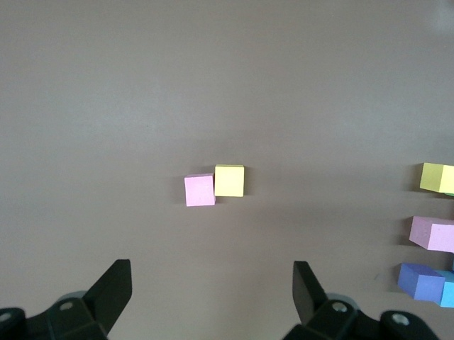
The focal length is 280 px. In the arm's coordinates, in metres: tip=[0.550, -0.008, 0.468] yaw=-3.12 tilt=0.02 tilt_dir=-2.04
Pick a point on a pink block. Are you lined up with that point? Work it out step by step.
Pink block: pixel (199, 185)
Spot straight below the gripper: (223, 188)
Error right in the image ~ -0.050 m
Error up in the image ~ 0.006 m
Image right, in the arm's axes = (cos(yaw), sin(yaw)) = (cos(-3.12), sin(-3.12)) = (-1.000, -0.022)
Image up, in the arm's axes = (-sin(yaw), cos(yaw)) = (0.022, -1.000)
Move = error right * image right + error up * image up = -0.050 * (-1.000, -0.022) + 0.006 * (0.022, -1.000) = (0.050, -0.005) m
Goal = tip + move = (0.550, -0.008) + (0.050, -0.005) = (0.600, -0.013) m
Distance to move = sqrt(0.050**2 + (-0.005)**2) = 0.050 m
Lined up (within 0.02 m)? 0.050 >= 0.02, so no
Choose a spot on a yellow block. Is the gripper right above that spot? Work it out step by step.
Yellow block: pixel (229, 176)
Spot straight below the gripper: (223, 188)
Error right in the image ~ 0.014 m
Error up in the image ~ 0.024 m
Image right, in the arm's axes = (cos(yaw), sin(yaw)) = (cos(-3.12), sin(-3.12)) = (-1.000, -0.022)
Image up, in the arm's axes = (-sin(yaw), cos(yaw)) = (0.022, -1.000)
Move = error right * image right + error up * image up = 0.014 * (-1.000, -0.022) + 0.024 * (0.022, -1.000) = (-0.013, -0.024) m
Goal = tip + move = (0.550, -0.008) + (-0.013, -0.024) = (0.537, -0.032) m
Distance to move = sqrt((-0.013)**2 + (-0.024)**2) = 0.027 m
Lined up (within 0.02 m)? 0.027 >= 0.02, so no
